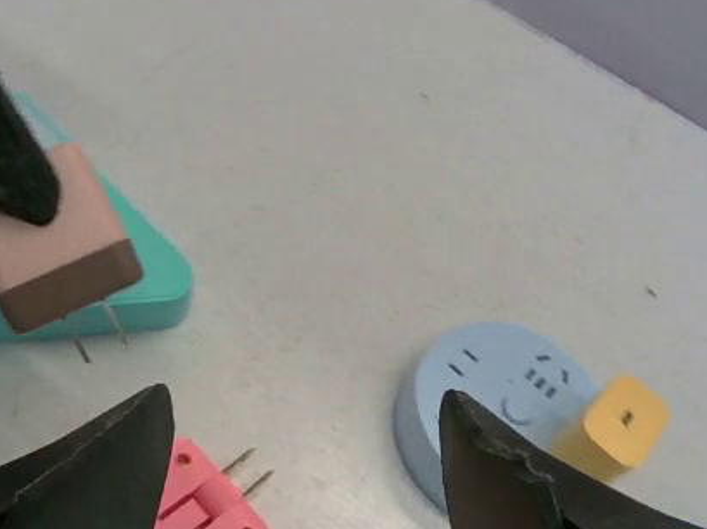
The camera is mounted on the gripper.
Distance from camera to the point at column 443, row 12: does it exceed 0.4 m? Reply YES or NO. YES
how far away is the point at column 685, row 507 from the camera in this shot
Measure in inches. about 13.3 in
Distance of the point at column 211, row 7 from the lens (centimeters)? about 50.3 cm
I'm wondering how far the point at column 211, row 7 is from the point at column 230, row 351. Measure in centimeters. about 29.4 cm
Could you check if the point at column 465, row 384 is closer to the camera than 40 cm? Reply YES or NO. YES
